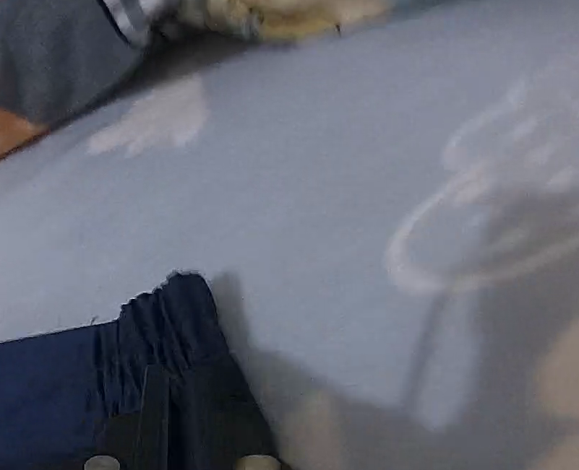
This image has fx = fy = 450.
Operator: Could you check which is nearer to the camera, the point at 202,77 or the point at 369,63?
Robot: The point at 369,63.
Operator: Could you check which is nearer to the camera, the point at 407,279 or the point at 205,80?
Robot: The point at 407,279.
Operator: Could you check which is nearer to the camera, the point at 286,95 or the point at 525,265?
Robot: The point at 525,265.
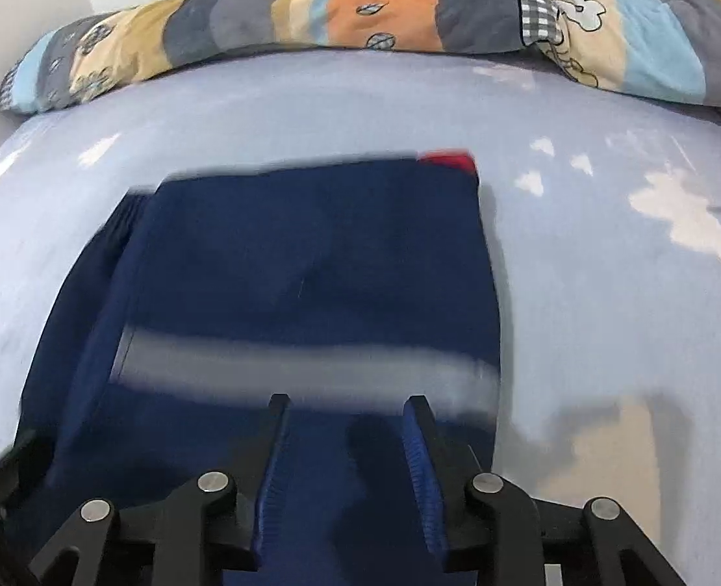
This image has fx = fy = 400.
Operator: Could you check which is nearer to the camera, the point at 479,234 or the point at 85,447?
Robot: The point at 85,447.
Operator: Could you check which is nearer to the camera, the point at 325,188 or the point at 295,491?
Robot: The point at 295,491.
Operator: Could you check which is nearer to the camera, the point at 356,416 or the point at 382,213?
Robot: The point at 356,416.
